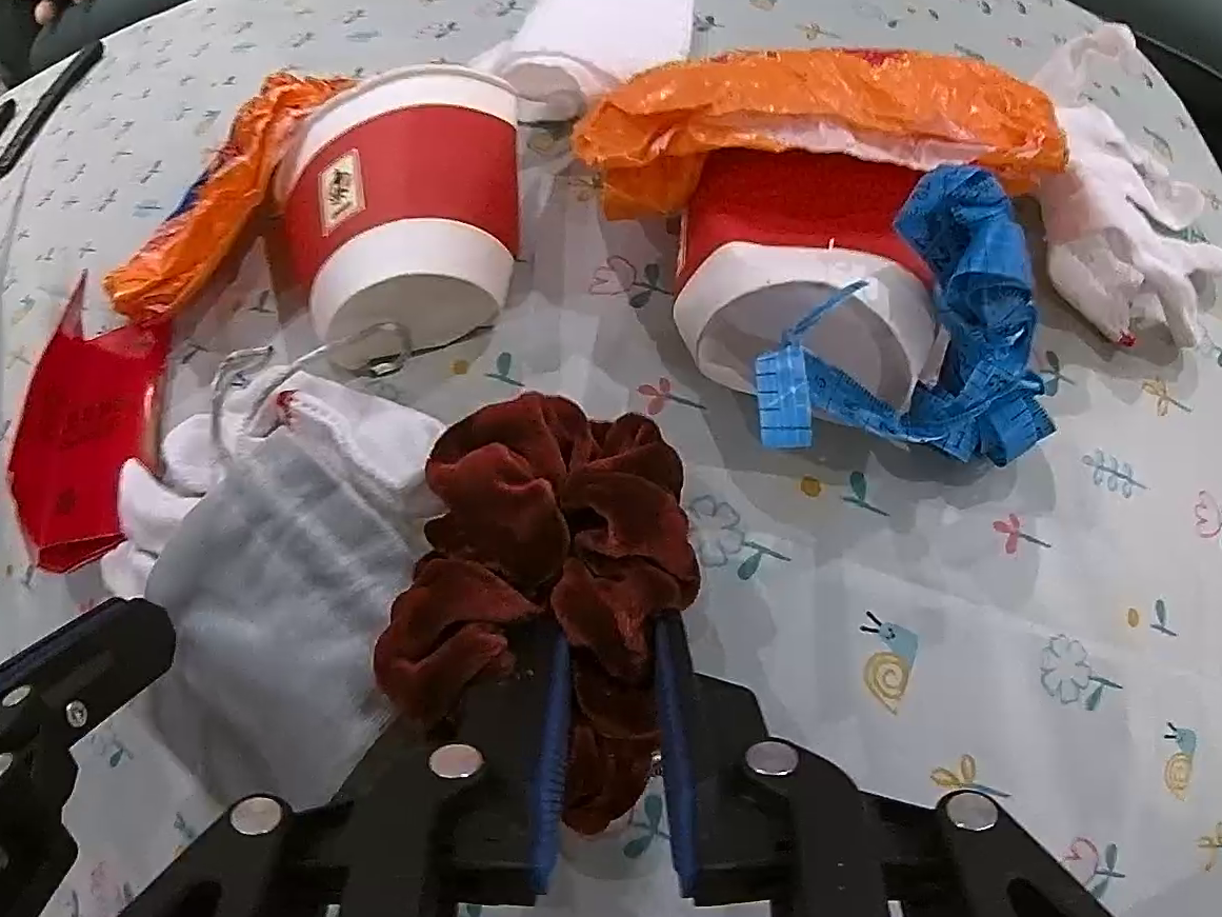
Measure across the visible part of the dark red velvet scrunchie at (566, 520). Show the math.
Physical size: about 4.4 cm
Edges: (415, 567), (647, 634)
Apparent size = sqrt((647 - 415)^2 + (634 - 567)^2) = 241 px
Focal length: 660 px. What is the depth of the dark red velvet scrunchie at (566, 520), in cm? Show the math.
Depth = focal length * physical size / apparent size = 660 * 4.4 / 241 = 12.0 cm
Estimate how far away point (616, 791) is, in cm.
11.3
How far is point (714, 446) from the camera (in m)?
0.157
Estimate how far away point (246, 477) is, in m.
0.133
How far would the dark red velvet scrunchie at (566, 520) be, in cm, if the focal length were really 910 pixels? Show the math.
Depth = focal length * physical size / apparent size = 910 * 4.4 / 241 = 16.6 cm
